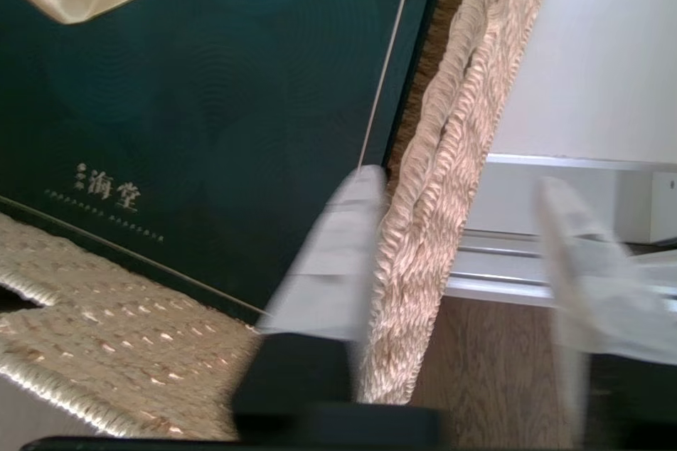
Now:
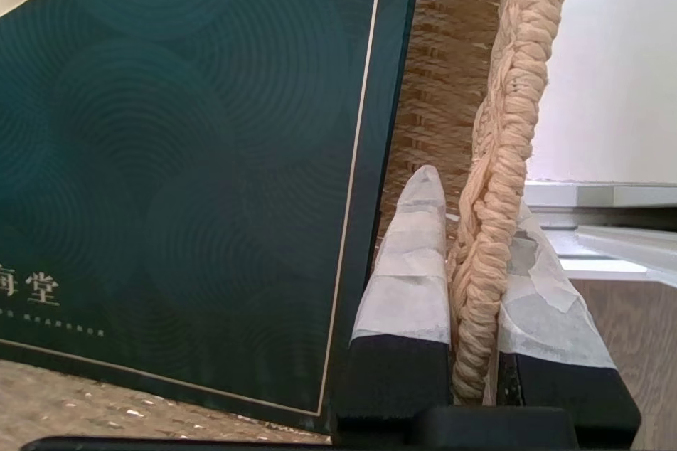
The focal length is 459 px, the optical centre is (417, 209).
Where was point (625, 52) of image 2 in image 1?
[629, 52]
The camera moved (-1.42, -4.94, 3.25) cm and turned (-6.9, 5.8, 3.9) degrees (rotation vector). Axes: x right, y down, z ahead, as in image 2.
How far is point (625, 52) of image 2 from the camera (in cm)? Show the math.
Same point in image 1: (629, 52)
Lens distortion: small
Without the rotation = (629, 52) rotated by (6.9, -5.8, -3.9) degrees = (571, -18)
Shift in y = -18 − 52 = -70 px
Pixels from centre = -18 − 209 = -227 px
Depth = (focal length × move down − pixels from centre × move ahead) / shift = (459 × (-4.94) − (-227) × 3.25) / (-70) = (-2267.46 − (-737.75)) / (-70) = -1529.71 / (-70) = 21.9 cm
